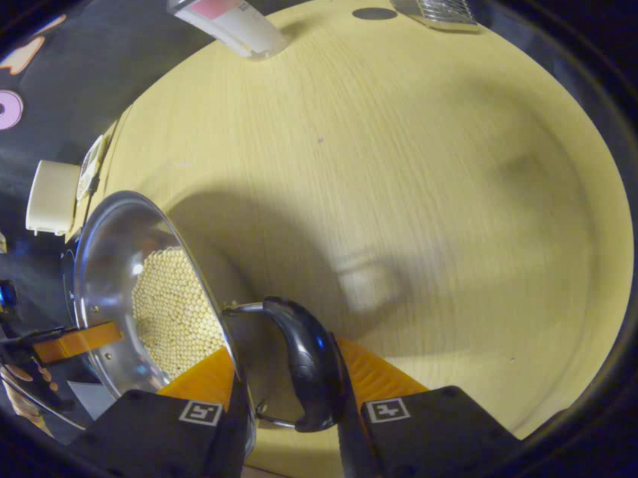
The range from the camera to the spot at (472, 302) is 12.6cm.
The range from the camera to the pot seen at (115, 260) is 20.2cm.
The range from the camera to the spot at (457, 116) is 13.5cm.
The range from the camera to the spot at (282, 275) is 17.5cm.
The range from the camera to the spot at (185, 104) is 25.0cm.
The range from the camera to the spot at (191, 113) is 24.2cm.
